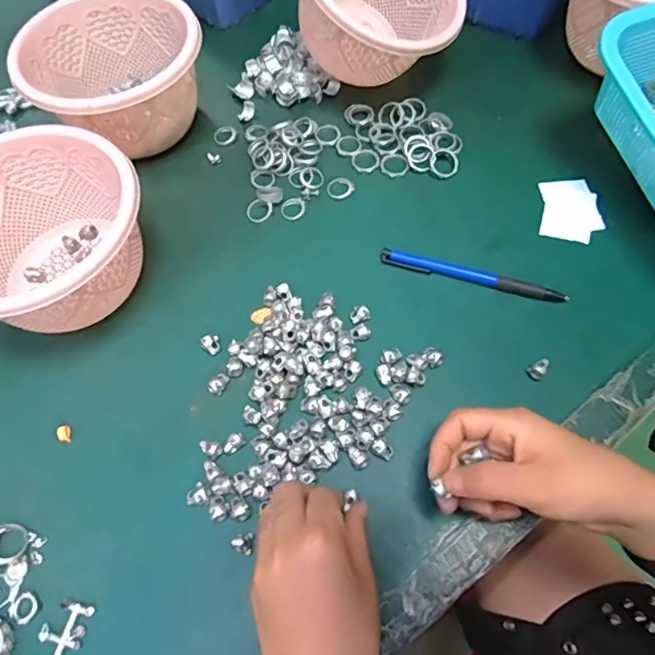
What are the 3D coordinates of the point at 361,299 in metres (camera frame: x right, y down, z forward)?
(0.026, -0.022, 0.385)

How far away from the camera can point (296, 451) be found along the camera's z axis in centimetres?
33.3

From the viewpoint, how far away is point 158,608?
0.311 meters

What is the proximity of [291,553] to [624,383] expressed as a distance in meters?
0.250

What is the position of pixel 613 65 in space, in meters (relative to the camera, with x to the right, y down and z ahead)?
(0.199, -0.183, 0.349)

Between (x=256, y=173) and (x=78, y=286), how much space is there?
0.185 meters

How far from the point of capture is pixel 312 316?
14.82 inches

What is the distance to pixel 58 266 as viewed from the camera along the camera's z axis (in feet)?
1.371

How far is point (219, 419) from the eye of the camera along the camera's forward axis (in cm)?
35.7

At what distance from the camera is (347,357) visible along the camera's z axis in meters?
0.359

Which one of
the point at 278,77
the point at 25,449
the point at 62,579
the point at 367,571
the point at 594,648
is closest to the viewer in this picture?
the point at 367,571

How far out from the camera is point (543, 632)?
44.1 cm

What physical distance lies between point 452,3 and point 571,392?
13.63 inches

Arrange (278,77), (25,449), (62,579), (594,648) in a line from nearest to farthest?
(62,579) → (25,449) → (594,648) → (278,77)

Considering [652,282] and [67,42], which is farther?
[67,42]

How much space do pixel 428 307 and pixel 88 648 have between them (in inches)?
11.88

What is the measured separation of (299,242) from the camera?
41.3 centimetres

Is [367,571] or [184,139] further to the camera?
[184,139]

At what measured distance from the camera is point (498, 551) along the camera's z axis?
0.308 meters

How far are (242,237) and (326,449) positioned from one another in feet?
0.622

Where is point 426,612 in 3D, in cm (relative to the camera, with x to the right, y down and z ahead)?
(5.6, 16.2, 29.8)

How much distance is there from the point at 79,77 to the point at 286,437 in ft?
1.261
